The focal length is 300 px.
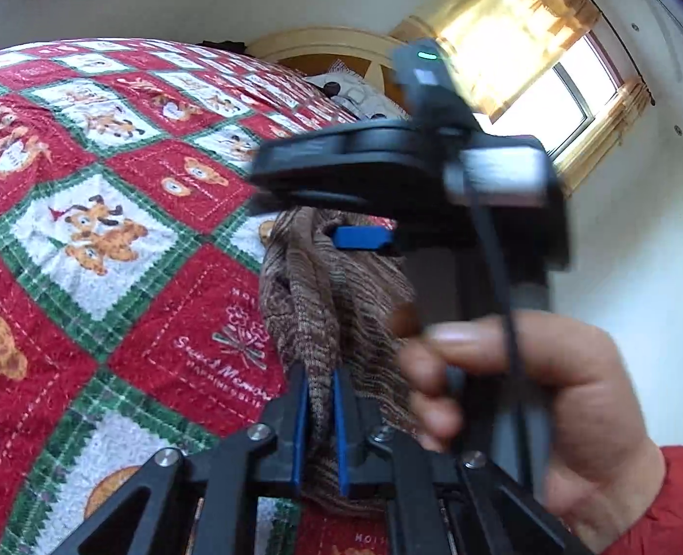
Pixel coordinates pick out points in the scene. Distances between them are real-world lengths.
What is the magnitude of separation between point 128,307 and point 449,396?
0.435 ft

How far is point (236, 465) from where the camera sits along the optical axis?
0.057m

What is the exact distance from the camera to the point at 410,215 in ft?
0.332

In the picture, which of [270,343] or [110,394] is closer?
[110,394]

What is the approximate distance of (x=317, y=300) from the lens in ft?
0.482

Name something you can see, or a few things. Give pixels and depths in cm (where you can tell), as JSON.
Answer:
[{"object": "curtained window", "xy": [560, 94]}, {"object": "wooden headboard", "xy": [325, 45], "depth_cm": 130.7}, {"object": "small brown knitted garment", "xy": [325, 303], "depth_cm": 15.0}]

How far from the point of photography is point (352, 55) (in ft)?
4.371

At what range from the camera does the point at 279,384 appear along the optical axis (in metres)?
0.131

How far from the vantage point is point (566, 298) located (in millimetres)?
1744

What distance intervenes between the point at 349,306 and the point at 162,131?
0.215 m

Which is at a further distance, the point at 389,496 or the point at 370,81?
the point at 370,81

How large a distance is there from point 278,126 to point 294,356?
360mm

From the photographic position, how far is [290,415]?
8.5 centimetres

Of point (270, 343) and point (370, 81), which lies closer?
point (270, 343)

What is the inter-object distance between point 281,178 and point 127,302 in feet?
0.275

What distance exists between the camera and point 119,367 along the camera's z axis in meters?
0.083

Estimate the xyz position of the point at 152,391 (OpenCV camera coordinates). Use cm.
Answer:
(-6.8, 4.1, 8.7)

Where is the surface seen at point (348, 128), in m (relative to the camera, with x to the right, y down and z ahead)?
(0.003, -0.056, 0.101)
